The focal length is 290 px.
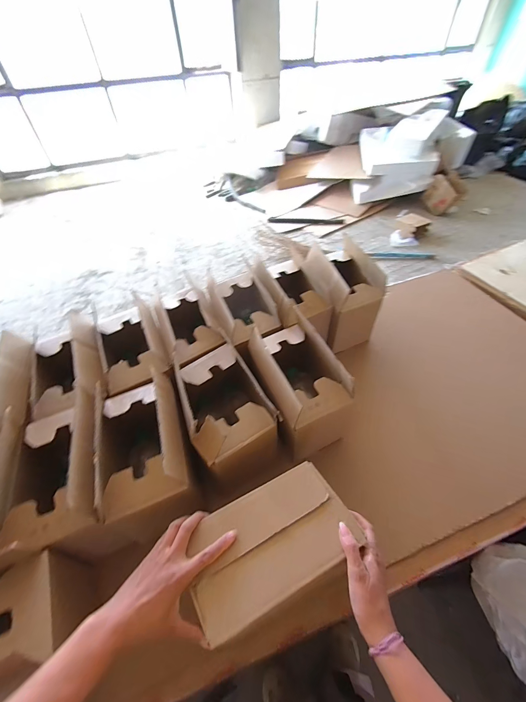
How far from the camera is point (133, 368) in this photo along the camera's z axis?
614mm

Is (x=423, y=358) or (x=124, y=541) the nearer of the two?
(x=124, y=541)

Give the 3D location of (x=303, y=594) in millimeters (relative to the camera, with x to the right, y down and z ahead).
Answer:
(66, 401, 476)

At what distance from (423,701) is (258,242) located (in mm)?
2679

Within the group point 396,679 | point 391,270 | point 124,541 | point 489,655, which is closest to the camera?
point 396,679

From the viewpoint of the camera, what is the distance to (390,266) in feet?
7.95

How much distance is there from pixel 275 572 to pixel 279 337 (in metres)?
0.42

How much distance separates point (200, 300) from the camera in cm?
67.0

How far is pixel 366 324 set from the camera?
2.517 feet

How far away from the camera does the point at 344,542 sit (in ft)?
1.25

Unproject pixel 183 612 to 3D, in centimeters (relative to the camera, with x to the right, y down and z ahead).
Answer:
(-9.8, 32.3, 35.8)

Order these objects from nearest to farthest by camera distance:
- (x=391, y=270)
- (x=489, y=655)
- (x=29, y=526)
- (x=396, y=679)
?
1. (x=396, y=679)
2. (x=29, y=526)
3. (x=489, y=655)
4. (x=391, y=270)

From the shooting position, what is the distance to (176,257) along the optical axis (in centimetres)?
268.4

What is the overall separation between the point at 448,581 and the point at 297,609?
901 mm

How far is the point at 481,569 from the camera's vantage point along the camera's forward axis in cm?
74.5

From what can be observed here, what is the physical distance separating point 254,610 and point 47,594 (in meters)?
0.27

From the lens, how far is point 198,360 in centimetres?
62.3

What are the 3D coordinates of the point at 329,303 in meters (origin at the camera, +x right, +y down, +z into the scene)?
(0.162, -0.116, 0.703)

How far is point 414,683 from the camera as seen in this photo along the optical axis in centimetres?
29.5

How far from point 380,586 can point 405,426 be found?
757mm

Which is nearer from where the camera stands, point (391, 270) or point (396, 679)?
point (396, 679)

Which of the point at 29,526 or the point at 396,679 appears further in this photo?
the point at 29,526

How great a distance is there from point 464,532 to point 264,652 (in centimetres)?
39.2
